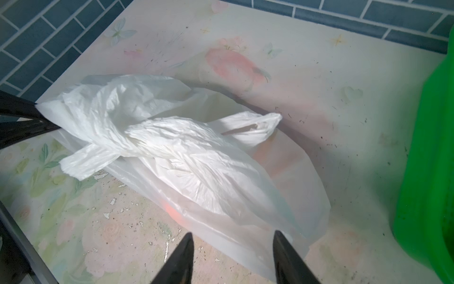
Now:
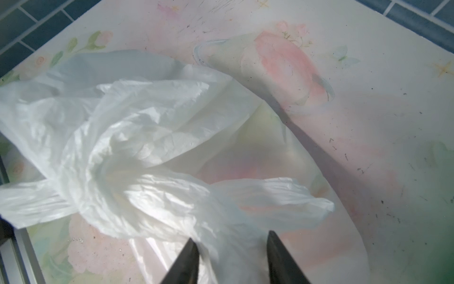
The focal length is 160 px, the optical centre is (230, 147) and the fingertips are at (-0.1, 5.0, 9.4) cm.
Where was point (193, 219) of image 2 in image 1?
[179, 140]
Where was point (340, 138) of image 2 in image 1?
[282, 104]
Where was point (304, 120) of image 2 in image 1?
[255, 99]
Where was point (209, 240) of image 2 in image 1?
[193, 150]
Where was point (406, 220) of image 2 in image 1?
[340, 144]
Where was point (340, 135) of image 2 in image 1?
[281, 102]
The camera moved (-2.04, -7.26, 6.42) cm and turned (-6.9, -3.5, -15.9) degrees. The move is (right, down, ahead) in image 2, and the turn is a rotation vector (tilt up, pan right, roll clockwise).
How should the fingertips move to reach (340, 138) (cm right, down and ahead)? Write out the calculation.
In image 1: (282, 104)
Lens distortion: small, but non-square pixels can throw off triangulation
Estimated depth ≈ 24.9 cm
Right of the camera = (x - centre x) * depth / focal length = (340 - 230) * 24.9 / 160 = 17.1 cm
Down from the camera = (y - centre y) * depth / focal length = (138 - 147) * 24.9 / 160 = -1.4 cm
Offset = (right, down, depth) - fingertips = (17.1, -1.4, 24.9) - (-0.1, 5.0, 9.4) = (17.2, -6.4, 15.5) cm
Is that point where the fingertips would close? no
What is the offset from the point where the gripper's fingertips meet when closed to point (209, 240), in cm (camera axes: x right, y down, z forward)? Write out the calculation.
In image 1: (193, 150)
Lens distortion: small
Without the rotation = (193, 150) rotated by (6.9, 3.5, 15.9) degrees = (206, 122)
Shift in y = 122 - 240 = -118 px
Pixels from centre = 122 - 147 = -25 px
Depth = (focal length * move down - pixels from centre * move ahead) / shift = (160 * (-7.26) - (-25) * 6.42) / (-118) = (-1161.6 - (-160.5)) / (-118) = -1001.1 / (-118) = 8.5 cm
Right of the camera ≈ -1.1 cm
Down from the camera ≈ 4.6 cm
Offset = (right, down, depth) - fingertips = (-1.1, 4.6, 8.5) - (-0.1, 5.0, 9.4) = (-1.0, -0.4, -0.9) cm
Is that point where the fingertips would close? yes
